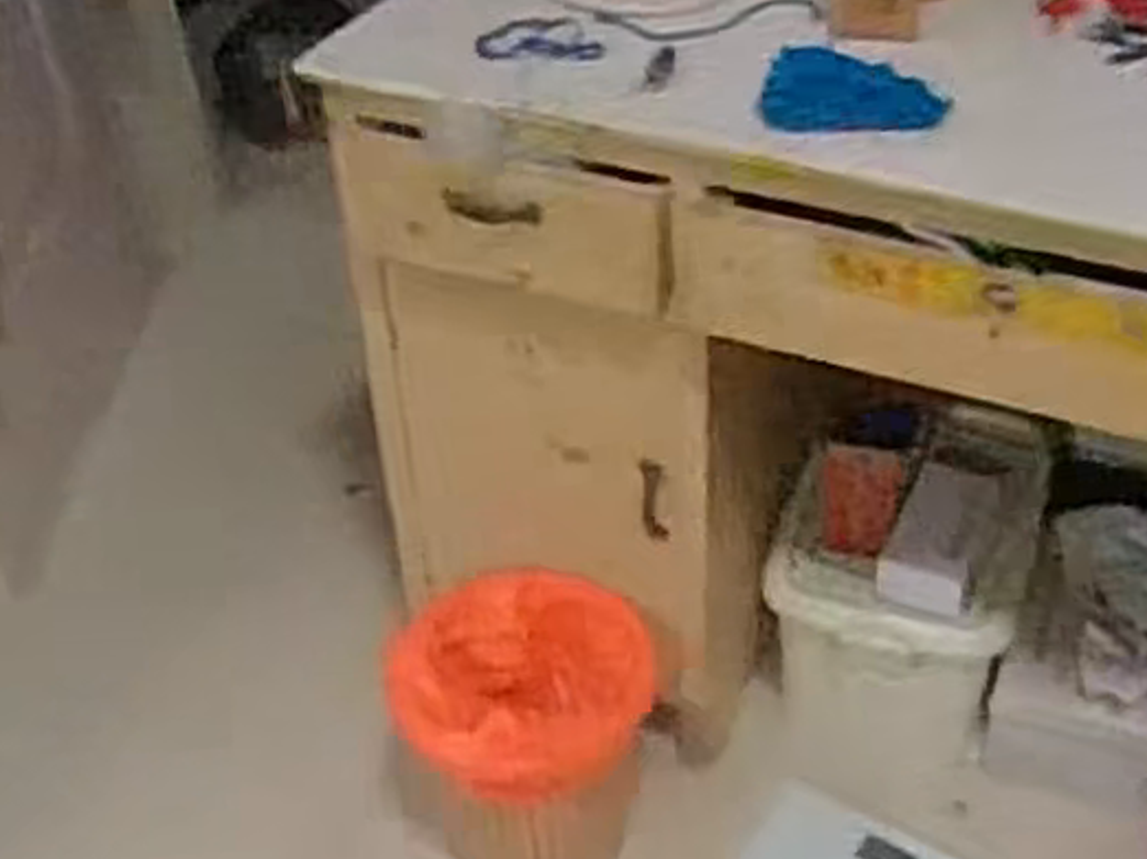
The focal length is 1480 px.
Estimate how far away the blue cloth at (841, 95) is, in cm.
124.2
